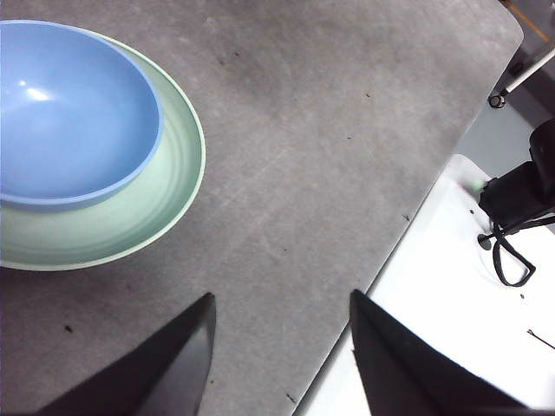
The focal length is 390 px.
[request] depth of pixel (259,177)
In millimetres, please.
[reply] I'd say 360 millimetres.
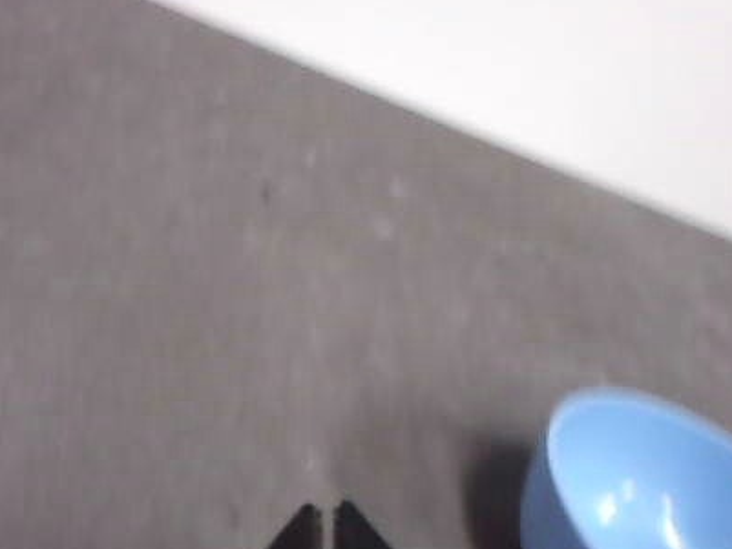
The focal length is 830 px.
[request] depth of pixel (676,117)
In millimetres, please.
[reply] I'd say 753 millimetres.
